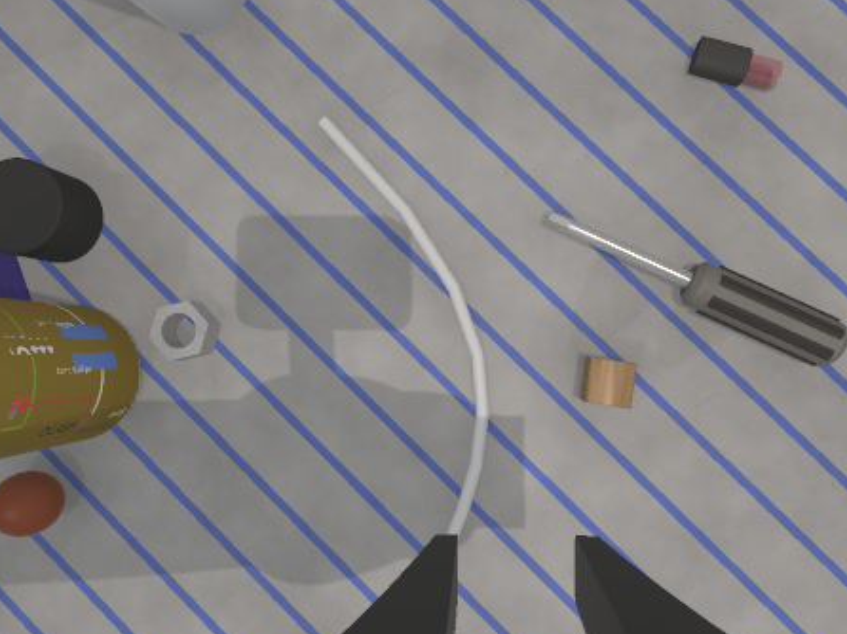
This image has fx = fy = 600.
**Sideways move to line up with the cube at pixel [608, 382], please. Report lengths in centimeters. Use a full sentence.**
The sideways correction needed to align the end effector with the cube at pixel [608, 382] is 4.7 centimeters to the right.

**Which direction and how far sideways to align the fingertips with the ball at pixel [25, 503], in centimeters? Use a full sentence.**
The left/right gap between the gripper fingers and the ball at pixel [25, 503] measures 21.4 centimeters to the left.

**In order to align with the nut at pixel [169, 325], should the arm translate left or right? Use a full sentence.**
To line up with the nut at pixel [169, 325], the gripper must shift left.

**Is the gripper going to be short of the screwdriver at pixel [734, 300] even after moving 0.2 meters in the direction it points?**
no

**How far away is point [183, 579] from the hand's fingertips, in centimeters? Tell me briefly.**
Point [183, 579] sits 20.9 centimeters from the gripper's fingertips.

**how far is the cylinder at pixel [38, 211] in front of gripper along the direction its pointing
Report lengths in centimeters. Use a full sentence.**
The fingertips would draw level with the cylinder at pixel [38, 211] after a forward move of 10.5 centimeters.

